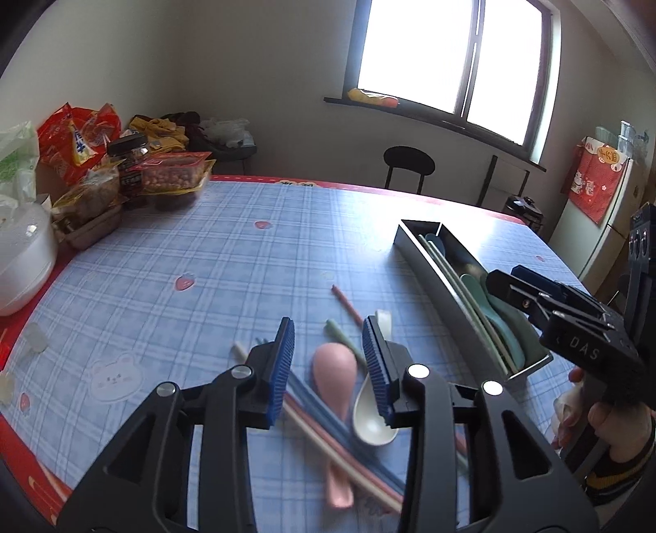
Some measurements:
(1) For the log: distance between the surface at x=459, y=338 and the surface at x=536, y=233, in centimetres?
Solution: 136.4 cm
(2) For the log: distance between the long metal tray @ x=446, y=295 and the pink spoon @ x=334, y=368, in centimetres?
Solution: 14.9 cm
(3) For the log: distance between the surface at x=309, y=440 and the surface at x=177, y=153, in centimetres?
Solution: 52.2 cm
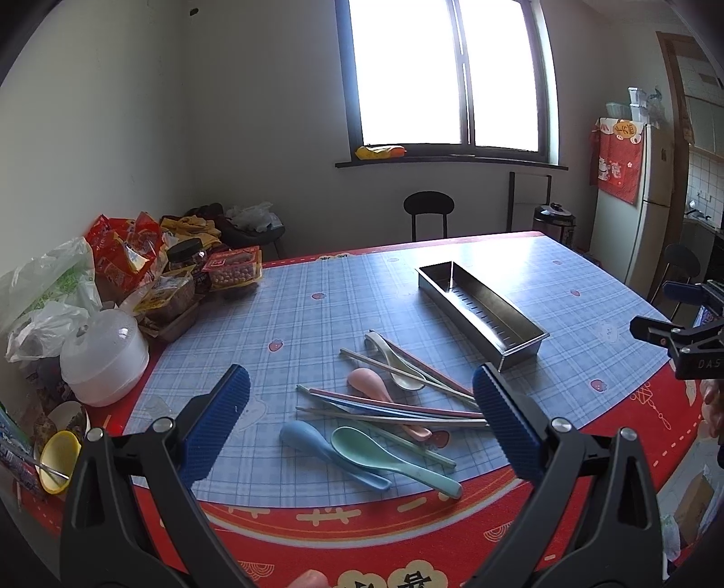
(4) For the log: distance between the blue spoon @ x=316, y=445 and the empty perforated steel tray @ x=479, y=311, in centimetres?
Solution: 35.4 cm
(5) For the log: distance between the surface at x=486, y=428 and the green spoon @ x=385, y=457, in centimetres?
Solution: 12.2 cm
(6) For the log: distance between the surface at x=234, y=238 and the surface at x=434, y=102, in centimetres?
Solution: 130.0 cm
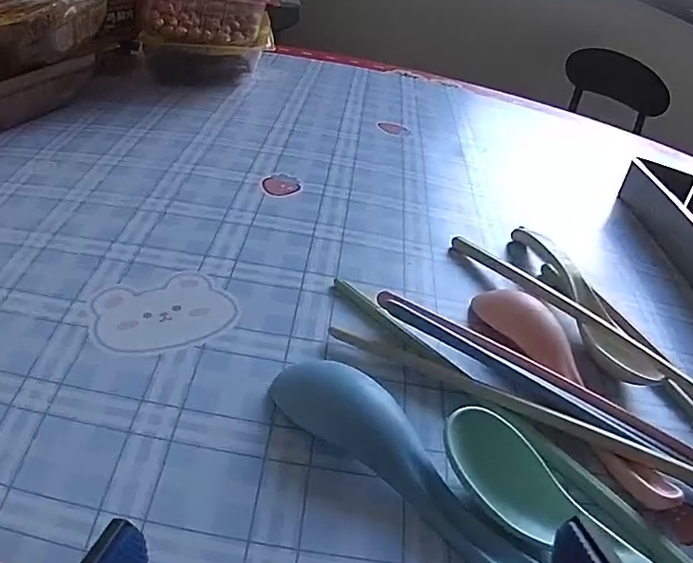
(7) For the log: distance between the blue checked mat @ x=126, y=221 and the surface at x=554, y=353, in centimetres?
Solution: 23.1 cm
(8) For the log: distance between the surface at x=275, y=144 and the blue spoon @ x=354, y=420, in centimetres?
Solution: 26.7 cm
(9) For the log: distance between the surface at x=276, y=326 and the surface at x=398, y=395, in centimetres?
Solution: 6.3 cm
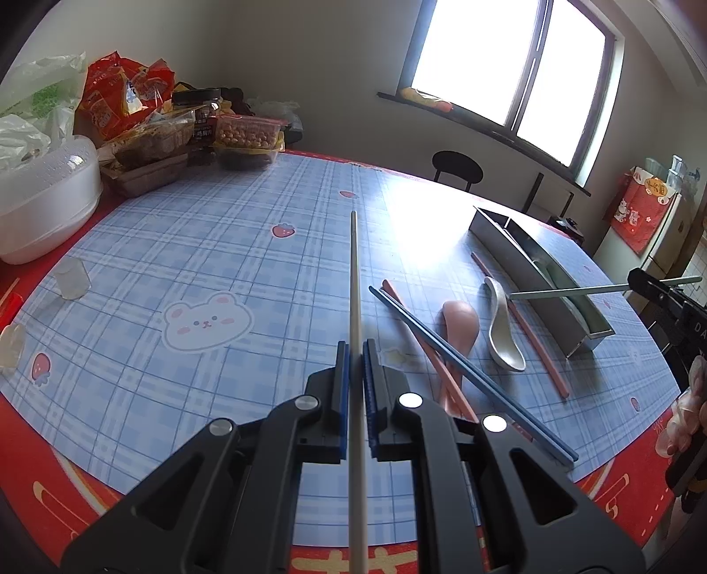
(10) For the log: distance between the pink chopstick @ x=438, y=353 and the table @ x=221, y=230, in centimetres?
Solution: 23.5 cm
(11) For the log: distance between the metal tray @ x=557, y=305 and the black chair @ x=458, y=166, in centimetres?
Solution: 103.0 cm
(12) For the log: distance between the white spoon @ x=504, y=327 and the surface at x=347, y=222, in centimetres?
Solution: 21.4 cm
